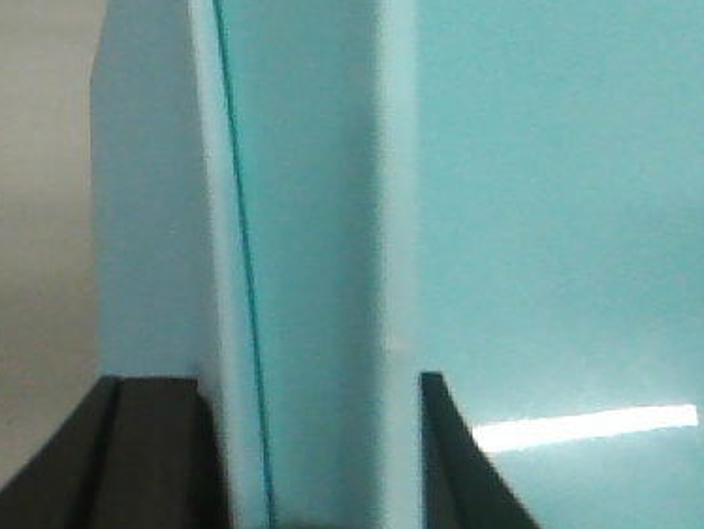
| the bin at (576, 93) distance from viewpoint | 219 mm |
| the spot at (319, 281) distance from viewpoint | 98 mm |
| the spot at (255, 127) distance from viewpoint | 107 mm |
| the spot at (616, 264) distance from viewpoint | 219 mm |
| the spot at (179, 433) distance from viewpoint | 100 mm |
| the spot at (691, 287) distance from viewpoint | 232 mm |
